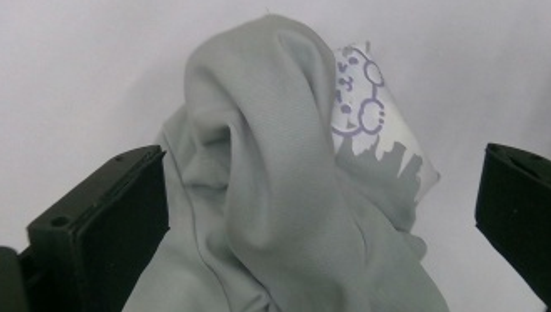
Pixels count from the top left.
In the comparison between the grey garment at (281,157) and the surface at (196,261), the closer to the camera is the grey garment at (281,157).
